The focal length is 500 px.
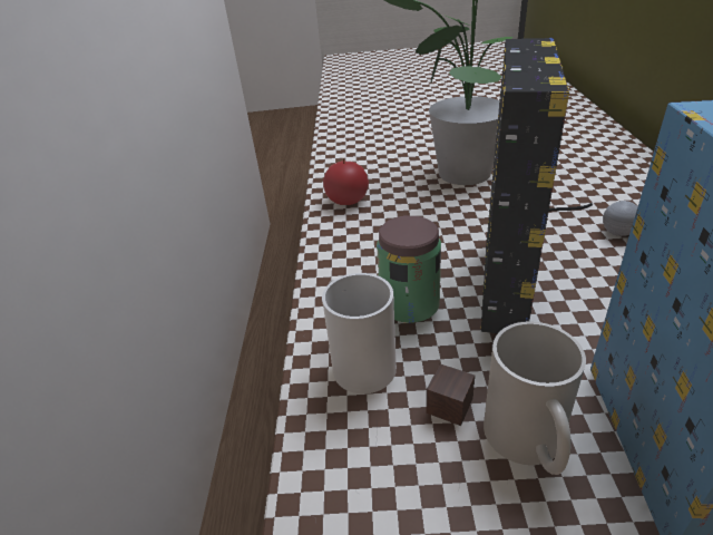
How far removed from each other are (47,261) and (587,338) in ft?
2.256

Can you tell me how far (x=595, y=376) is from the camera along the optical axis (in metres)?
0.529

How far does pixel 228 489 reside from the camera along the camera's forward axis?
3.921ft

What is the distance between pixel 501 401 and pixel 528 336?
6.9 centimetres

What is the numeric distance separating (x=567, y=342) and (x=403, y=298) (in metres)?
0.204

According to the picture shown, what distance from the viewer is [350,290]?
543 millimetres

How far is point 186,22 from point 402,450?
122.9 cm

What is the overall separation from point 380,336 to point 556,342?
0.164 m

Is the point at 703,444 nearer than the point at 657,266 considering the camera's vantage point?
Yes

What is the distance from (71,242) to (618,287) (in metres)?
0.702

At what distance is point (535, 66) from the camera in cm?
48.7

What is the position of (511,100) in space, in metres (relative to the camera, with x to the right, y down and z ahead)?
(0.136, -0.146, 0.437)

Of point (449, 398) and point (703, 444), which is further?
point (449, 398)

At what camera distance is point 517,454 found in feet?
1.494

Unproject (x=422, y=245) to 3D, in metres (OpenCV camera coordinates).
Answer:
(0.074, -0.024, 0.557)

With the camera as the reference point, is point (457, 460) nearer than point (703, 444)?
No

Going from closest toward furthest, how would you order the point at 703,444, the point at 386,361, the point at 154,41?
the point at 703,444, the point at 386,361, the point at 154,41

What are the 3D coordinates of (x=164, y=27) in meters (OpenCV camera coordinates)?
(-0.433, -0.541, 1.127)

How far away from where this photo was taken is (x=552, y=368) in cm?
47.1

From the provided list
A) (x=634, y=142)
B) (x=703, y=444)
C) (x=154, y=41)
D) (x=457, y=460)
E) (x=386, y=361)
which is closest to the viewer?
(x=703, y=444)

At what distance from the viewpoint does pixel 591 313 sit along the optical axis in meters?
0.614

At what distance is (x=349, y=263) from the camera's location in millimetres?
738

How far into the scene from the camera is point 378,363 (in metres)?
0.519
